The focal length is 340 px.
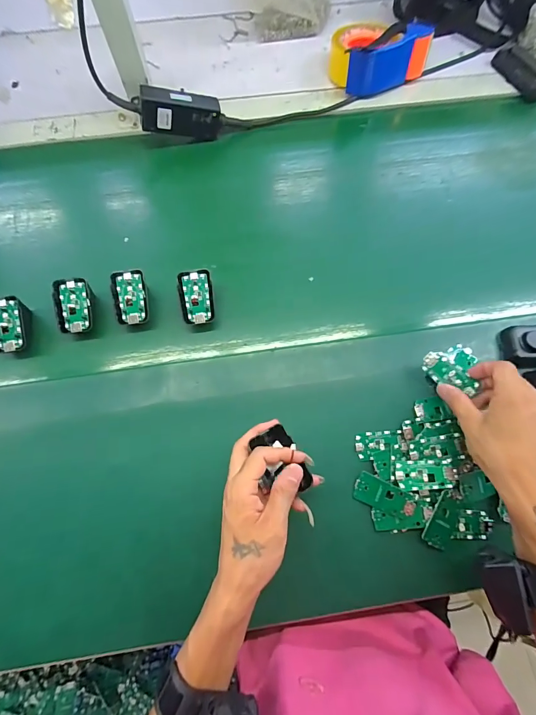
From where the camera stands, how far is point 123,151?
0.617 metres

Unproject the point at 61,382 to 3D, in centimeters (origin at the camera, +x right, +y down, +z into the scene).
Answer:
(-25.7, 3.1, 42.8)

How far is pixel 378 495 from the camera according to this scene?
386mm

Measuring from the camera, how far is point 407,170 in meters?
0.559

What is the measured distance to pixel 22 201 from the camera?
1.721 ft

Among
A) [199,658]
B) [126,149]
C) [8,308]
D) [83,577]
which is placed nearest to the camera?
[199,658]

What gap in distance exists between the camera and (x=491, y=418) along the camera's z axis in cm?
33.4

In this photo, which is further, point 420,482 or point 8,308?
point 8,308

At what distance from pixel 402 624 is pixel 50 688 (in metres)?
0.623

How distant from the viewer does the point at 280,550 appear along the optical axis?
0.967 feet

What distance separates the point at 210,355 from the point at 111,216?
1.343 feet

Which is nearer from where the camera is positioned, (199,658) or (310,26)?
(199,658)

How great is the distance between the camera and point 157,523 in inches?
15.19

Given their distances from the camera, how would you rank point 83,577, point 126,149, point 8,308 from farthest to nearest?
1. point 126,149
2. point 8,308
3. point 83,577

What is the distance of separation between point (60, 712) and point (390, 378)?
794 millimetres

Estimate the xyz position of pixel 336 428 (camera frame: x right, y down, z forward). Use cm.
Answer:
(8.3, 8.6, 41.7)

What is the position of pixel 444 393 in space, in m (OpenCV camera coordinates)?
(0.200, 0.041, 0.390)

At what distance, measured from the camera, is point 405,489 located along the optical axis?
38.1cm

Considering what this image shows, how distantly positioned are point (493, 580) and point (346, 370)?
247 mm

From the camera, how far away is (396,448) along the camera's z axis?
0.402m

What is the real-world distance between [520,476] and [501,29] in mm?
824

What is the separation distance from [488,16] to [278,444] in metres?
0.900

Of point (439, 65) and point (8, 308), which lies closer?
point (8, 308)
